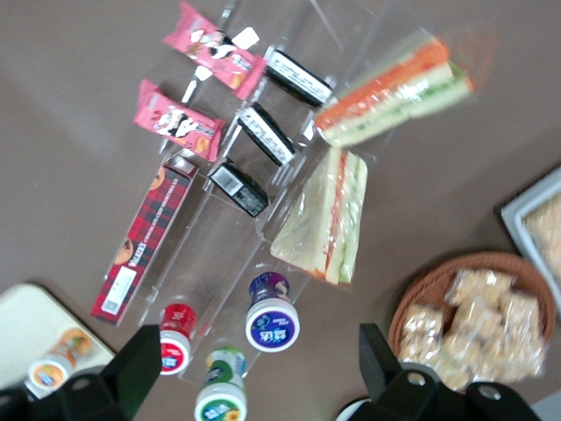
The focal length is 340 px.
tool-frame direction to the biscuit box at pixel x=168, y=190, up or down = up
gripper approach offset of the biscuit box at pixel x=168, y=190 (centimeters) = 26
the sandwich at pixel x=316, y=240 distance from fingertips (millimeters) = 159
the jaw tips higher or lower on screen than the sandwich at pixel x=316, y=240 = lower
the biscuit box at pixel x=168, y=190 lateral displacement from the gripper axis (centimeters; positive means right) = -13
